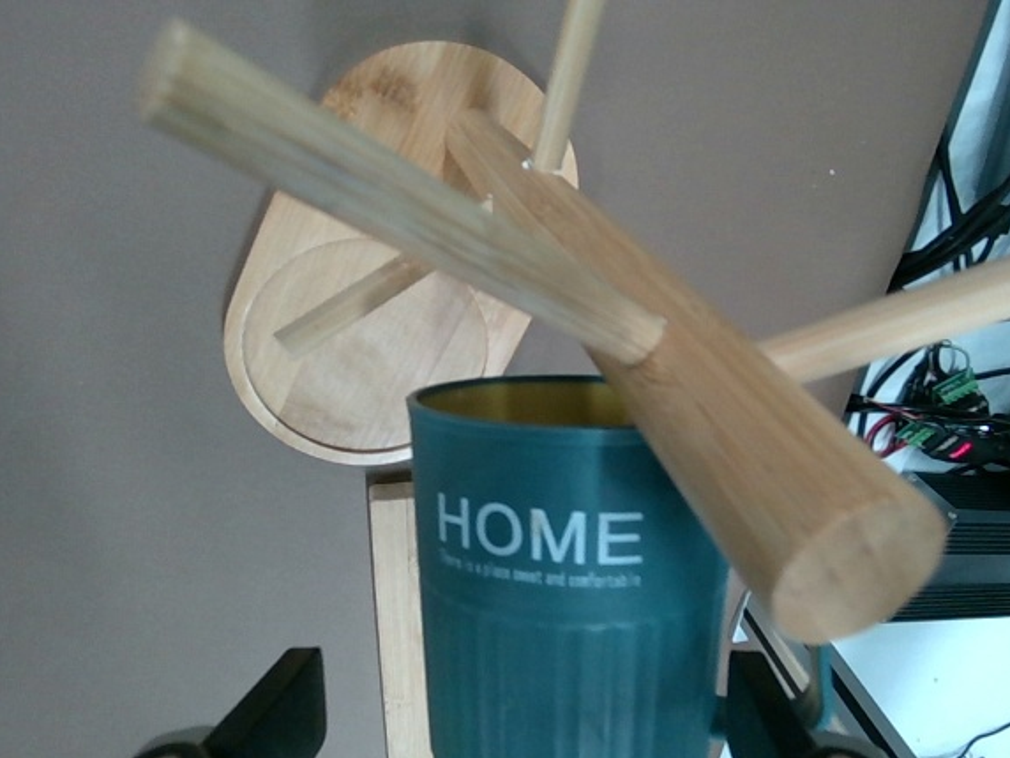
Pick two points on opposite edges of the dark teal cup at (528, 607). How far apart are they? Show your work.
Real size ≈ 6.9 cm
Endpoints: (423, 614), (724, 595)
Size in pixels = √((724 − 423)² + (614 − 595)²) = 302 px
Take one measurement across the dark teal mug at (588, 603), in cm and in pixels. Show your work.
Real size ≈ 6.9 cm
Endpoints: (423, 614), (724, 595)
Size in pixels = √((724 − 423)² + (614 − 595)²) = 302 px
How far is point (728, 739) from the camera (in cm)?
14.8
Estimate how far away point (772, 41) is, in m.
0.33
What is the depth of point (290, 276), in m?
0.32
